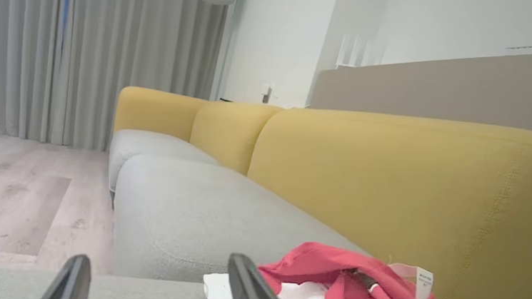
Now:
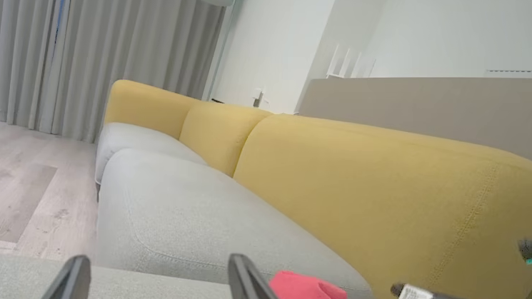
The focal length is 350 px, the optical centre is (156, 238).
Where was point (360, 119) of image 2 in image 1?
[374, 108]
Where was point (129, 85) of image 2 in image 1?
[136, 91]
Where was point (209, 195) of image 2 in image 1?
[225, 197]
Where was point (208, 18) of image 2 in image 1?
[211, 18]
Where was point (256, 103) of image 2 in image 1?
[265, 99]
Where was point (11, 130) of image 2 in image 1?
[24, 144]
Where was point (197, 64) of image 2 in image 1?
[203, 65]
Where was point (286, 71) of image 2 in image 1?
[294, 65]
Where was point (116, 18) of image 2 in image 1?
[119, 26]
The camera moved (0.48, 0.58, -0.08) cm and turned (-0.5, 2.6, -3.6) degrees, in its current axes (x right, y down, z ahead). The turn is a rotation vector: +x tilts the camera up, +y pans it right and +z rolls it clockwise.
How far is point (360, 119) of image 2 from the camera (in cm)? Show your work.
Match in image 1: (374, 108)
Lens distortion: small
Without the rotation = (374, 108) rotated by (0.5, -2.6, 3.6) degrees = (361, 121)
Parallax in y = 121 - 119 = 2 px, too small to triangulate
Depth ≈ 138.6 cm
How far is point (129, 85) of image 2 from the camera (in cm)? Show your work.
Match in image 1: (136, 91)
Lens distortion: small
Without the rotation = (136, 91) rotated by (0.5, -2.6, 3.6) degrees = (129, 85)
Parallax in x = 129 - 129 = 0 px, too small to triangulate
Depth ≈ 268.0 cm
